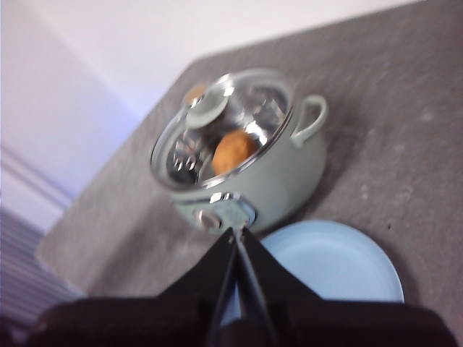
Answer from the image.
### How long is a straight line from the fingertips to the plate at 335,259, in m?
0.290 metres

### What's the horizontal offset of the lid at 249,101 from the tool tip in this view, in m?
right 0.022 metres

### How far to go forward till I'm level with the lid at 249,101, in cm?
42.4 centimetres

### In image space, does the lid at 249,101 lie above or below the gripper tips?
above

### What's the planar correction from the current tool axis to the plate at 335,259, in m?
right 0.117 metres and down 0.165 metres

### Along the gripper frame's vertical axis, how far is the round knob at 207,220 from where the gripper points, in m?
down 0.138 metres

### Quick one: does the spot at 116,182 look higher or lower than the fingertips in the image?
higher

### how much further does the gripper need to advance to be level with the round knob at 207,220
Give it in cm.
25.6 centimetres

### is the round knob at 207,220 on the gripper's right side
no

